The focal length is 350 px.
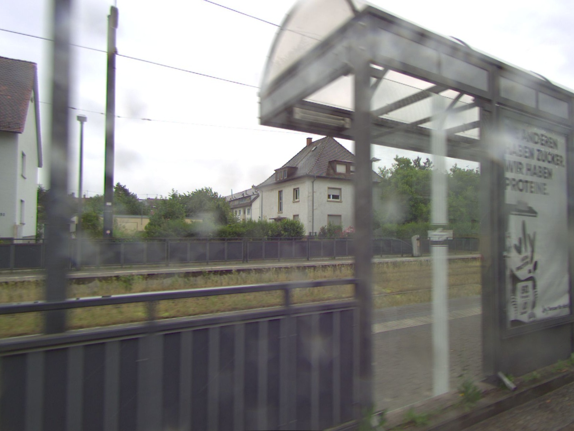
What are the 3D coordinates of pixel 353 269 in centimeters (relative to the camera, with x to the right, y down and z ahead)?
(240, 185, 1268)

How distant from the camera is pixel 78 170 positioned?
10.8 m

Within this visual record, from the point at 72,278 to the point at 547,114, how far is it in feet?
31.9

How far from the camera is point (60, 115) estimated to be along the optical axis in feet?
5.08

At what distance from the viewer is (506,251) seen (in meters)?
3.06

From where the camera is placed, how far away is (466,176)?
112 ft

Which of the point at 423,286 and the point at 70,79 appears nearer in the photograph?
the point at 70,79

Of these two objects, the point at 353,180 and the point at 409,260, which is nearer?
the point at 409,260

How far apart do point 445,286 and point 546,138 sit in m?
6.71

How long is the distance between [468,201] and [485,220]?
3341 cm

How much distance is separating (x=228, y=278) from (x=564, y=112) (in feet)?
28.6

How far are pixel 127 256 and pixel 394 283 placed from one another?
8471 mm

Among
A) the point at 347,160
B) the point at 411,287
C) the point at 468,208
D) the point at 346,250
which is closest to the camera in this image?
the point at 411,287

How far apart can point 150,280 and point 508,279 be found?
878 centimetres

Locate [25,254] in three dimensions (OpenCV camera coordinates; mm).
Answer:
(-7589, 1080, 10258)

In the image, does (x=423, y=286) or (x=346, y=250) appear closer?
(x=423, y=286)

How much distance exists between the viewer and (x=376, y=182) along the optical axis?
137ft

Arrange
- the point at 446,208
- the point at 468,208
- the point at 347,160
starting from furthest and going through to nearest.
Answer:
the point at 347,160
the point at 468,208
the point at 446,208

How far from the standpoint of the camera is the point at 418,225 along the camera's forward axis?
2783 centimetres

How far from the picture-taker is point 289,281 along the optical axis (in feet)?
32.8

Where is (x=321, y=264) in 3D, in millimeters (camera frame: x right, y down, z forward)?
(1249, 1677, 12489)

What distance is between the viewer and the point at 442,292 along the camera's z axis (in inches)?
343

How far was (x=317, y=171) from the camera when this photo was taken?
3727cm
